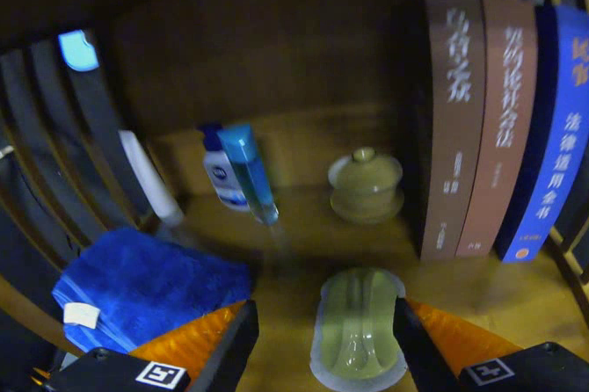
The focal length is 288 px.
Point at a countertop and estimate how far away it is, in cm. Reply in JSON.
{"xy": [513, 304], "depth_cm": 20.3}
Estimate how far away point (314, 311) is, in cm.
24.1
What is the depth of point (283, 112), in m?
0.337
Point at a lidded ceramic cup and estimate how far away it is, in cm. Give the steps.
Location: (365, 186)
Opposite edges: (331, 186), (398, 186)
Span in pixels = 398 - 331 = 67 px
Real span: about 7.2 cm
Distance = focal length * real span / span in pixels = 288 * 7.2 / 67 = 30.9 cm
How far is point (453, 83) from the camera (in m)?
0.154
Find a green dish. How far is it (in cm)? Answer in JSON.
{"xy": [356, 330], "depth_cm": 16.6}
